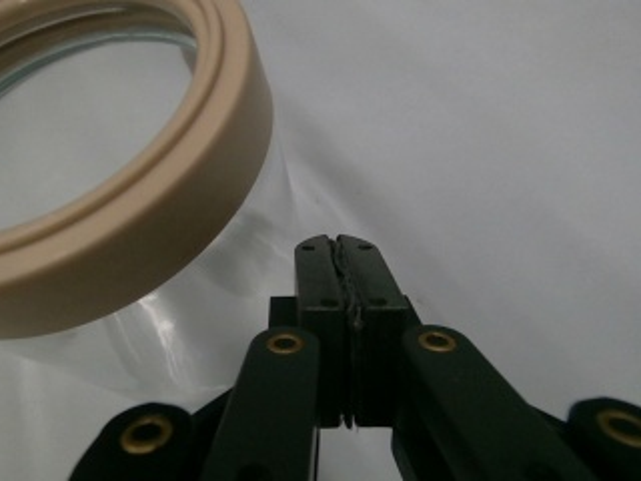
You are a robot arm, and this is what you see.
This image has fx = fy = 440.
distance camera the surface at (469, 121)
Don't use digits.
seven inches
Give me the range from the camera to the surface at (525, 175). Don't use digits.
seven inches
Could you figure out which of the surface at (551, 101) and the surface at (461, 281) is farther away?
the surface at (551, 101)
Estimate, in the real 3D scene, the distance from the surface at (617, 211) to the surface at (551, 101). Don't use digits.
two inches
